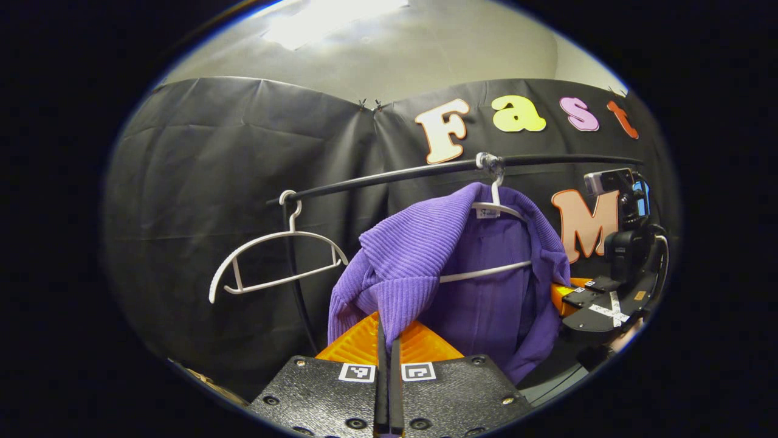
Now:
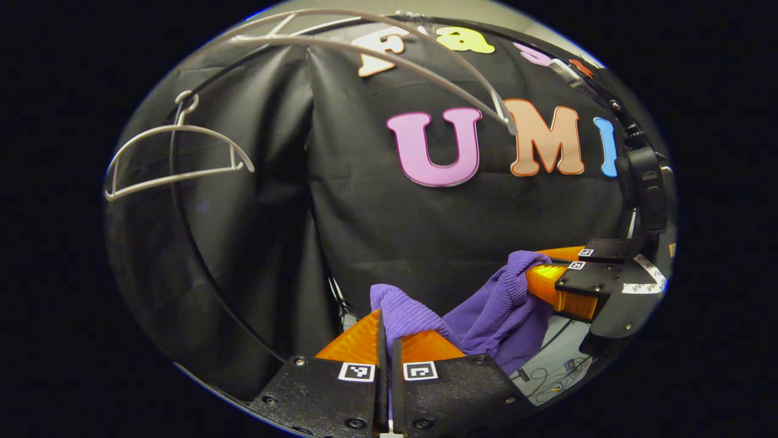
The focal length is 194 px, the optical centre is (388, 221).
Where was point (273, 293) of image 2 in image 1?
hidden
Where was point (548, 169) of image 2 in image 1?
[587, 254]
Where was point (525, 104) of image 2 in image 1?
[572, 194]
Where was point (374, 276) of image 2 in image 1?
hidden
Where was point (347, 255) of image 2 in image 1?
hidden
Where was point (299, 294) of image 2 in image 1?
hidden
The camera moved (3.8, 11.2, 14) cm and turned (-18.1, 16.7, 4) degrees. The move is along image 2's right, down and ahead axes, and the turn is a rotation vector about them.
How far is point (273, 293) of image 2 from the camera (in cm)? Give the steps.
Match in image 1: hidden, so can't triangulate
Depth ≈ 48.0 cm
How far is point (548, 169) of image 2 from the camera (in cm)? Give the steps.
Match in image 1: (587, 254)
Lens distortion: too large to triangulate
Depth ≈ 42.3 cm
